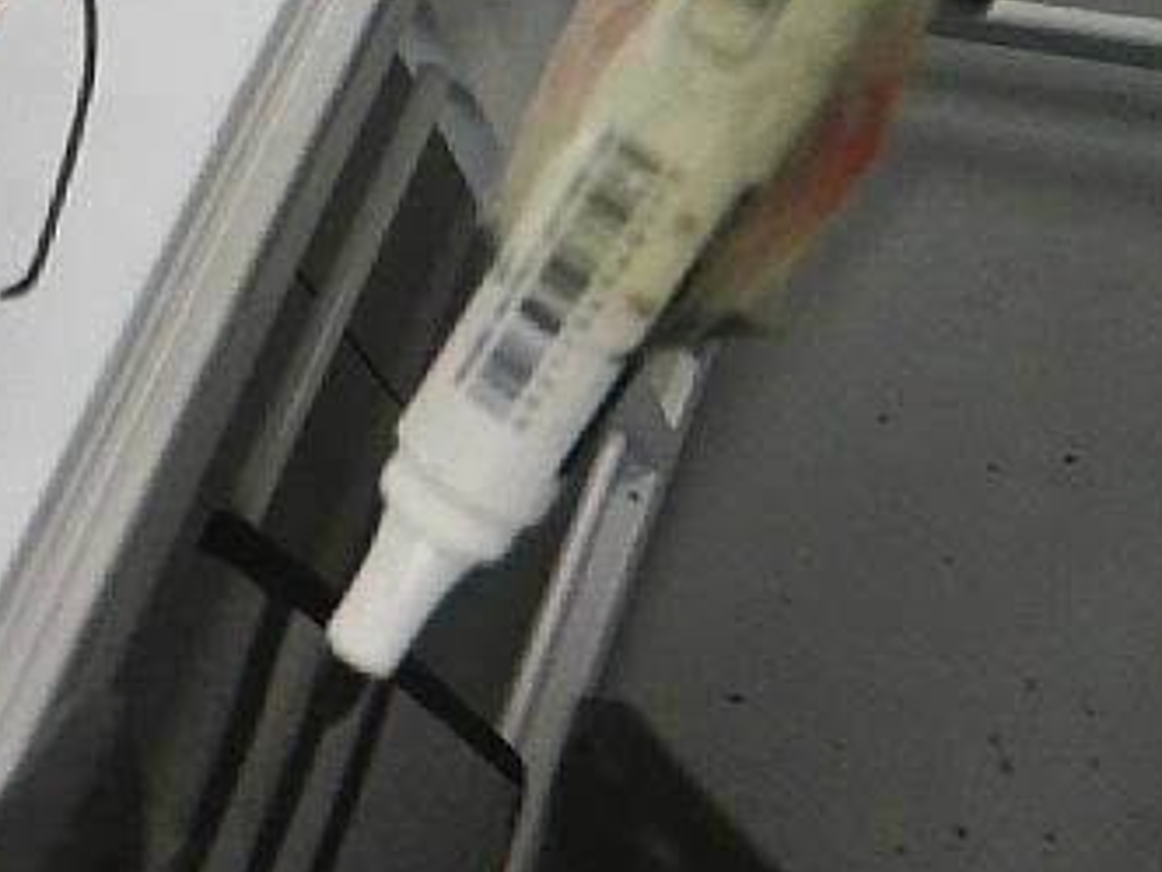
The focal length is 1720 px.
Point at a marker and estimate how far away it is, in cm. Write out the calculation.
Position in the image: (719, 78)
Endpoints: (561, 37), (849, 181)
Size in the image = sqrt((849 - 561)^2 + (181 - 37)^2) = 322 px
Physical size ≈ 2.6 cm
Distance from the camera = focal length * physical size / size in the image = 1720 * 2.6 / 322 = 13.9 cm
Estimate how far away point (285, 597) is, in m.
0.454
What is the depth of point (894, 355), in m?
1.162
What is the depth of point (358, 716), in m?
0.108
